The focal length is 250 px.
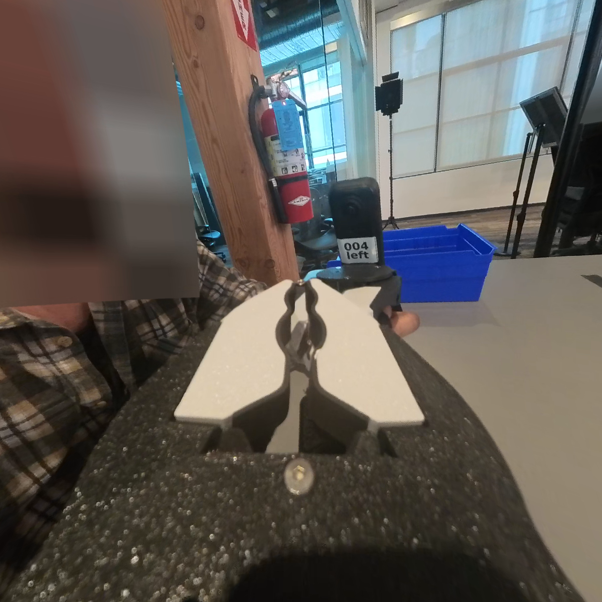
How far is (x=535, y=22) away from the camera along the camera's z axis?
10.977 feet

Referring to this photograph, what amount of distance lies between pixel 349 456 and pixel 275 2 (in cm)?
491.6

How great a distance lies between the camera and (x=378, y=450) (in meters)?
0.06

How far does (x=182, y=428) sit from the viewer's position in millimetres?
61

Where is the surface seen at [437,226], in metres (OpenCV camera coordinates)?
(0.326, -0.177, 0.603)

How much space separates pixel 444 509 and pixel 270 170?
801 mm

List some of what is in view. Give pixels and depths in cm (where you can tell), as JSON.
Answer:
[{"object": "screw", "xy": [303, 282]}, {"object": "red fire extinguisher", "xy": [286, 163], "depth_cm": 70.4}]

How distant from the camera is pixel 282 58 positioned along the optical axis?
3.90 meters

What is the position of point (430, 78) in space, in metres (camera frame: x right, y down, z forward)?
(1.994, -3.417, 3.885)

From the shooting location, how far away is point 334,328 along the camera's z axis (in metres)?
0.09

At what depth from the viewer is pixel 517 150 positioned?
3958 mm

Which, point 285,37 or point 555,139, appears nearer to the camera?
point 555,139

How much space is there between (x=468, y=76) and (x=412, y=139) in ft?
3.29

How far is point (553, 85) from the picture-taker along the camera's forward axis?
354.9cm

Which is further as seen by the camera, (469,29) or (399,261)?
(469,29)

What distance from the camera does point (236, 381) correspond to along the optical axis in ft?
0.24

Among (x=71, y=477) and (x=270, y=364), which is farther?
(x=71, y=477)

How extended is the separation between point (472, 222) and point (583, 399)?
4412 millimetres
